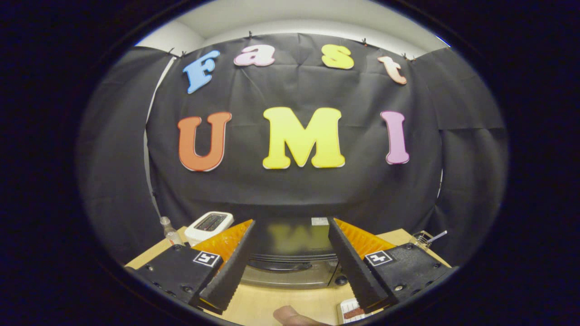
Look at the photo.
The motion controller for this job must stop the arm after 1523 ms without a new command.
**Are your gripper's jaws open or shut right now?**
The gripper's jaws are open, with a gap between them.

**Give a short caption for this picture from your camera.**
A fisheye view past two gripper fingers toward a dark appliance and a black curtain decorated with colourful letters.

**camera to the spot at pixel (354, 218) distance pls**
The camera is 593 millimeters from the spot at pixel (354, 218).

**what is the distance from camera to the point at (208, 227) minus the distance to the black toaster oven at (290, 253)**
132 millimeters more distance.

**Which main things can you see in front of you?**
Colourful letters, black curtain, gripper fingers, dark appliance, white object, table surface

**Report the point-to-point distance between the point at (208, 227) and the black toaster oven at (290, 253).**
I get 302 millimeters.

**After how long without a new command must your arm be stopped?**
The arm must be stopped after 1523 ms without a new command.

